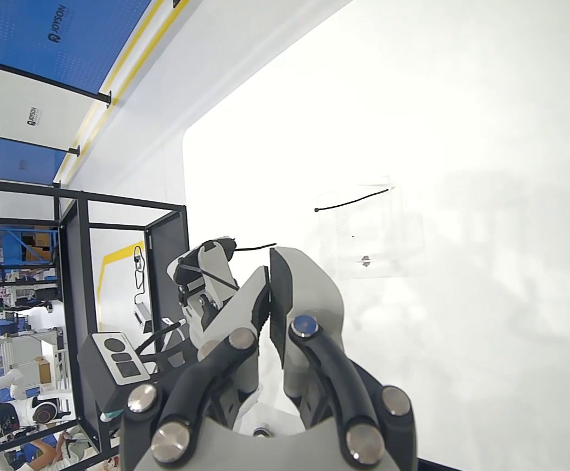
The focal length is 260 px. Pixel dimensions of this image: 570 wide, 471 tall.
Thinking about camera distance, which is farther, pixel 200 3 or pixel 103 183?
pixel 103 183

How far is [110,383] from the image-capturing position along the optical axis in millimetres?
195

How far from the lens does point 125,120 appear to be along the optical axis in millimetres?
2541

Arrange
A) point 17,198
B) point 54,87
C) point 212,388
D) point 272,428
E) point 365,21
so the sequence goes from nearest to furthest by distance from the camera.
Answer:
point 212,388
point 365,21
point 272,428
point 54,87
point 17,198

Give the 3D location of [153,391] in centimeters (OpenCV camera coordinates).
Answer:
(-3.5, 4.2, 6.6)

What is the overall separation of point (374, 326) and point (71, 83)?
11.193ft

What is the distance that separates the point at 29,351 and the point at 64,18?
9.582 ft

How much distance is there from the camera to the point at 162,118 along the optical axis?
2091mm

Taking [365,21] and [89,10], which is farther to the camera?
[89,10]

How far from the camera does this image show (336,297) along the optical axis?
0.094 metres

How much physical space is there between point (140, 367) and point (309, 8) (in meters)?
1.643

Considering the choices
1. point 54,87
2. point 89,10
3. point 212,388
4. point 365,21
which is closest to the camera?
point 212,388

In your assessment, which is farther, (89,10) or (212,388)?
(89,10)

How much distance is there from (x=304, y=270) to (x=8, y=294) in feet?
14.442

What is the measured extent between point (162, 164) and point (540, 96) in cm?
222.2

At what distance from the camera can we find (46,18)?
1.773m

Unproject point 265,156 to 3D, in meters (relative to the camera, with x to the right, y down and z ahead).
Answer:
(-0.037, -0.139, 0.467)

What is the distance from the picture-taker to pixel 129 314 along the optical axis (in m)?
2.316

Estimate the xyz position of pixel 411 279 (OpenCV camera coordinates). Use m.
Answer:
(0.149, 0.053, 0.310)

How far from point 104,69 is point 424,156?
125.47 inches

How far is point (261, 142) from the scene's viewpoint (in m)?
0.474

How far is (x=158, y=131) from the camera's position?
2.112 m

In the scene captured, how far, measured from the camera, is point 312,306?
0.091m
